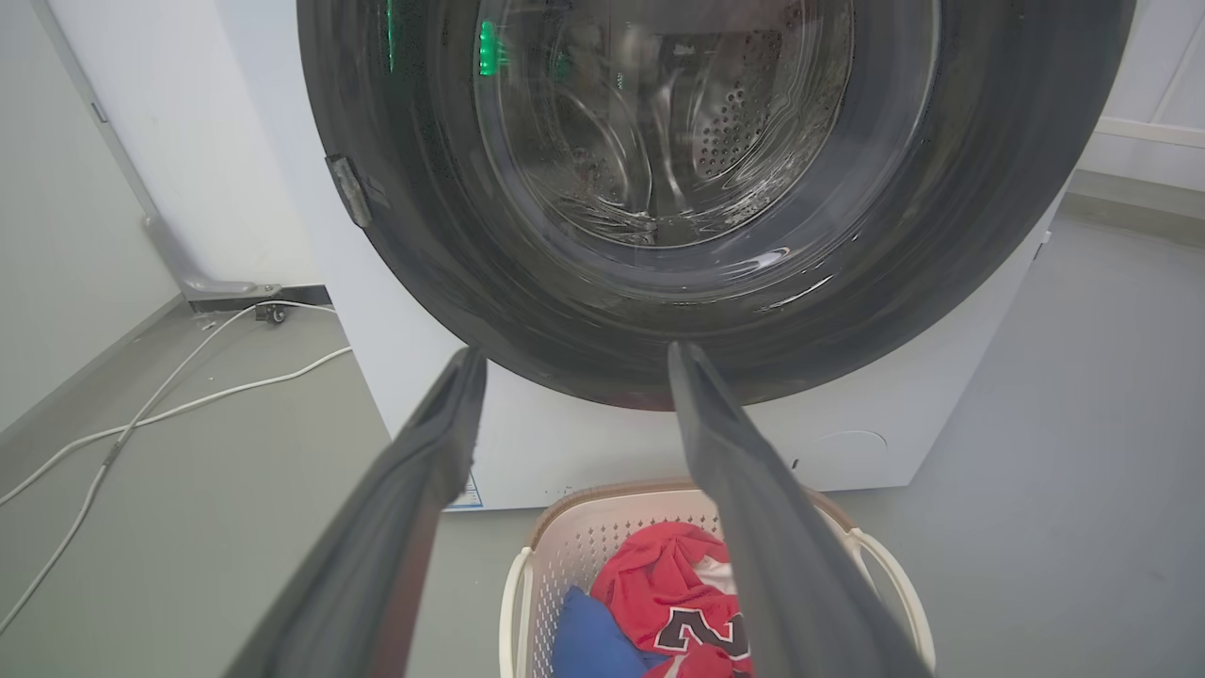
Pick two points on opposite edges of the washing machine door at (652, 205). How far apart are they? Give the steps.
Real size: about 48.2 cm
Endpoints: (345, 205), (1050, 205)
Size in pixels = 1050 - 345 = 705 px
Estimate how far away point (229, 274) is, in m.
1.02
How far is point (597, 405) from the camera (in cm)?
46.6
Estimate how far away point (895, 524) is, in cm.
55.8
